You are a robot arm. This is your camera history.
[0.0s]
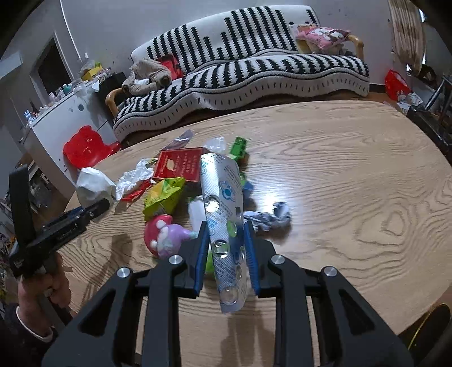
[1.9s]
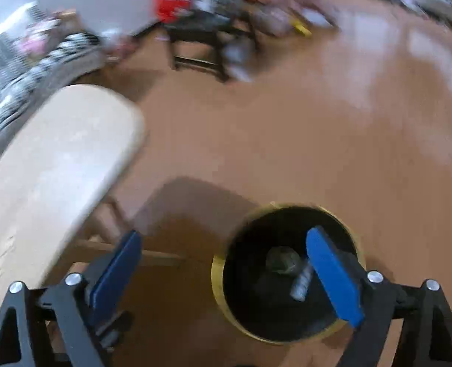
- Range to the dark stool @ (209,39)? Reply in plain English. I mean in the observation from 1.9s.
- 88.1 cm, roughly.
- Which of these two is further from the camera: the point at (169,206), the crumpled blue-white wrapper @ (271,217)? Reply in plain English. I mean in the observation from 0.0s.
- Probably the point at (169,206).
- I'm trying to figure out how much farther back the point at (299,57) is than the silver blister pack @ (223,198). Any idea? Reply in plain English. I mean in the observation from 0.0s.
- Close to 56.1 cm.
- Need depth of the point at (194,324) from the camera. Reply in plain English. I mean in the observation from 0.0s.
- It's 15.0 cm away.
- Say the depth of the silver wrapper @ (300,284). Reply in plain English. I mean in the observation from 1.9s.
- About 48.9 cm.
